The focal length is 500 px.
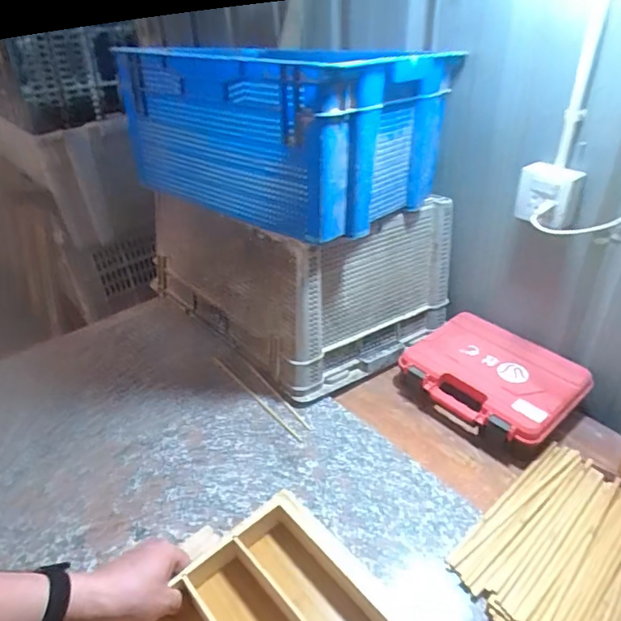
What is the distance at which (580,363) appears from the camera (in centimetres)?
92.1

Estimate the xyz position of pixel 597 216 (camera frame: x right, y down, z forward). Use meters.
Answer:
(0.456, -0.149, 0.785)

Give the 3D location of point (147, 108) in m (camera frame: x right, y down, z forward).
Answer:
(-0.313, -0.387, 0.951)

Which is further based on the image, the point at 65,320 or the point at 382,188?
the point at 65,320

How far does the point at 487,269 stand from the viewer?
3.345 feet

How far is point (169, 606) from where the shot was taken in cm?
56.3

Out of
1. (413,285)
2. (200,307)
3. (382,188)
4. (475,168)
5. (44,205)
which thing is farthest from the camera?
(44,205)

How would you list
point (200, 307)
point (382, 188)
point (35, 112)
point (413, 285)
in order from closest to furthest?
point (382, 188)
point (413, 285)
point (200, 307)
point (35, 112)

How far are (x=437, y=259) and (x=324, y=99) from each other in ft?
1.565

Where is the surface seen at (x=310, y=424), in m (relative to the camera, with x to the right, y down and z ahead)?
(-0.001, 0.211, 0.915)

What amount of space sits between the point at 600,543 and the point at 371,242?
579 millimetres

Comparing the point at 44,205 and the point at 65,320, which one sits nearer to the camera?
the point at 44,205

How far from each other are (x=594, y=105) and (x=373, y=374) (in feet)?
1.949

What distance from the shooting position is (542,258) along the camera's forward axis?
36.66 inches

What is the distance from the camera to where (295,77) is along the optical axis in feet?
2.091

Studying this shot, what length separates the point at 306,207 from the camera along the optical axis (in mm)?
768

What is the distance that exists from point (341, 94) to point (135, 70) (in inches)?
21.60

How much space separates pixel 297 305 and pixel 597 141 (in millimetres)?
530

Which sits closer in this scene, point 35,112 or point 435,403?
point 435,403

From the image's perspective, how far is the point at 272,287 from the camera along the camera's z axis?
0.921 meters

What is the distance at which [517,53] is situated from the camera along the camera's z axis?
79.3 centimetres

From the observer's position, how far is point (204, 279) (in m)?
1.165

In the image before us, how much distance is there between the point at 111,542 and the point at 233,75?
0.710m
